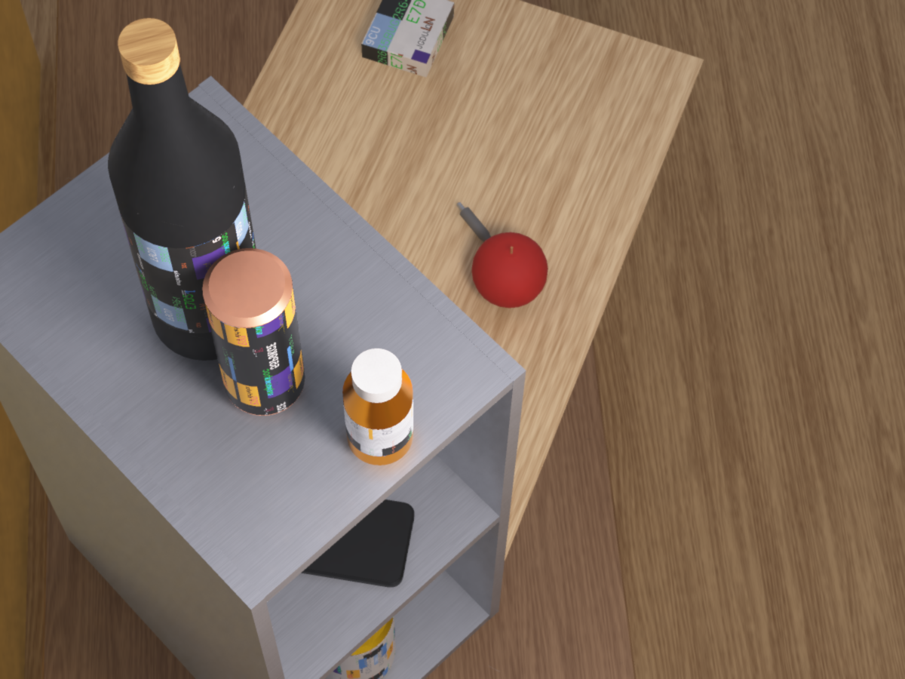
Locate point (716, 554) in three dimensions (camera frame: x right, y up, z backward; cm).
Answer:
(33.7, -27.5, -234.9)

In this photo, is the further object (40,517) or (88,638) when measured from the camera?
(40,517)

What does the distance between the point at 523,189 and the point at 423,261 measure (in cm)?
13.0

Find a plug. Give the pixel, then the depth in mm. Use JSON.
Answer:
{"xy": [473, 222], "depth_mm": 1823}

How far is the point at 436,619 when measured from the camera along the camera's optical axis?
1.64 m

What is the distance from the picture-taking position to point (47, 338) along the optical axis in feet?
3.98

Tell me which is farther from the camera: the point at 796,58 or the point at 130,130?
the point at 796,58

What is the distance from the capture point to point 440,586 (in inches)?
65.07

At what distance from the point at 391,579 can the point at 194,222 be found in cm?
43.2

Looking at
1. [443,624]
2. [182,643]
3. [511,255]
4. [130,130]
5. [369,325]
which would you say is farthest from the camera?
[511,255]

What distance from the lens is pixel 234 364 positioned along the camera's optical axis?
112.2cm

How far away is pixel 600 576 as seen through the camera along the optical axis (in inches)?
65.85

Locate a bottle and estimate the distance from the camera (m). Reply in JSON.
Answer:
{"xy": [378, 408], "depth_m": 1.108}

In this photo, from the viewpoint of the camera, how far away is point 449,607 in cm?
164.4

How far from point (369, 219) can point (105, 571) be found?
450mm

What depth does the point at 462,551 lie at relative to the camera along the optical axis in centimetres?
141.3

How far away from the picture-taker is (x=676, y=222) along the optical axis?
2.57 metres

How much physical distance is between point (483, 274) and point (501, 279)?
0.02 meters

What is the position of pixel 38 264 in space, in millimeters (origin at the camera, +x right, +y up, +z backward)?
(-279, 51, -1237)
